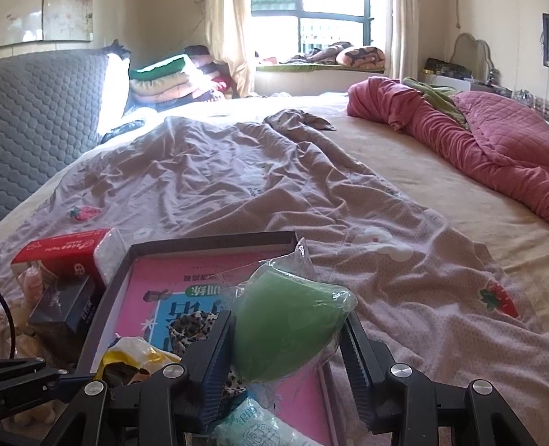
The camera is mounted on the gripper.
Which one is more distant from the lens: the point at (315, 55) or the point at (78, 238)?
Probably the point at (315, 55).
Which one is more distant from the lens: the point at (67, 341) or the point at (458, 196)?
Probably the point at (458, 196).
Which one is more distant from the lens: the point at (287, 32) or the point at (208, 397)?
Probably the point at (287, 32).
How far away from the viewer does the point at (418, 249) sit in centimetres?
About 32.1 centimeters.
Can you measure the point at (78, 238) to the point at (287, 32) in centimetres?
359.4 centimeters
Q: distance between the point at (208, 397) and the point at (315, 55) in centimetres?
It comes to 335.3 centimeters.
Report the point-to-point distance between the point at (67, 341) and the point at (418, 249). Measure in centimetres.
The distance is about 42.3 centimeters.
